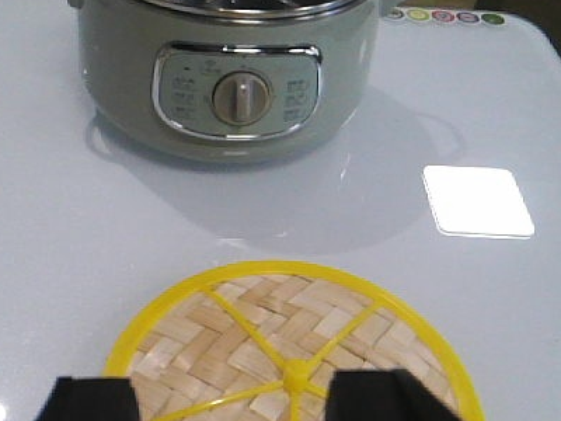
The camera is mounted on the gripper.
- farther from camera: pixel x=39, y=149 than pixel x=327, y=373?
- yep
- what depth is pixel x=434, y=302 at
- approx. 0.486 m
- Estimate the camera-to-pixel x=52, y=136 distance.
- approx. 0.564 m
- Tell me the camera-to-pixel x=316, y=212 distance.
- approx. 0.537 m
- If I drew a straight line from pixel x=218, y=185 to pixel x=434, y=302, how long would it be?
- approx. 0.185 m
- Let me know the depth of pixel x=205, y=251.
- approx. 0.493 m
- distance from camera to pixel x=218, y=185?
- approx. 0.545 m
